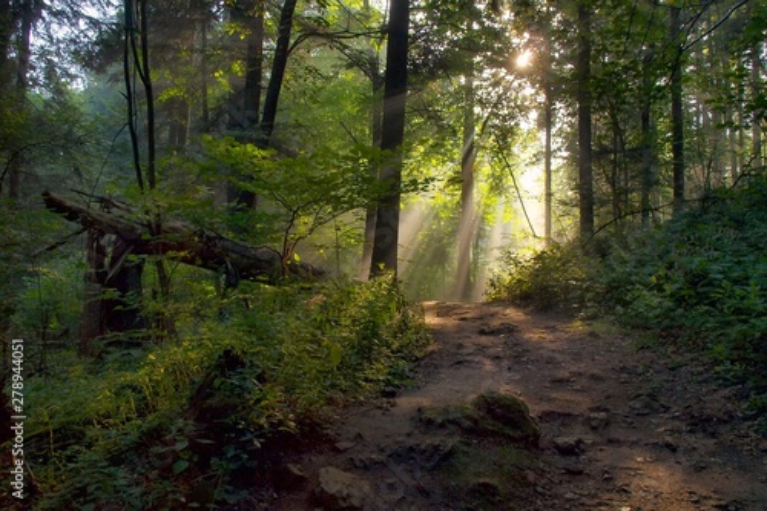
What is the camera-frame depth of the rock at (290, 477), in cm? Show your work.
Opposite edges: (273, 477), (307, 477)
Real size parallel to the image plane: about 25.0 cm
Size in the image = 307 - 273 = 34 px
Focal length: about 500 px
Distance = focal length * real size / size in the image = 500 * 25.0 / 34 = 367.6 cm
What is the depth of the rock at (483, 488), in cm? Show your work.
Opposite edges: (467, 490), (502, 490)
Real size parallel to the image plane: about 25.5 cm
Size in the image = 502 - 467 = 35 px
Distance = focal length * real size / size in the image = 500 * 25.5 / 35 = 364.3 cm
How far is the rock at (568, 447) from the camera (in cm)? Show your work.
Opposite edges: (553, 445), (583, 445)
Real size parallel to the image plane: about 26.9 cm
Size in the image = 583 - 553 = 30 px
Distance = focal length * real size / size in the image = 500 * 26.9 / 30 = 448.3 cm
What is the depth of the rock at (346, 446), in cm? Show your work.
Opposite edges: (334, 446), (355, 445)
Real size parallel to the image plane: about 17.6 cm
Size in the image = sqrt((355 - 334)^2 + (446 - 445)^2) = 21 px
Distance = focal length * real size / size in the image = 500 * 17.6 / 21 = 419.0 cm
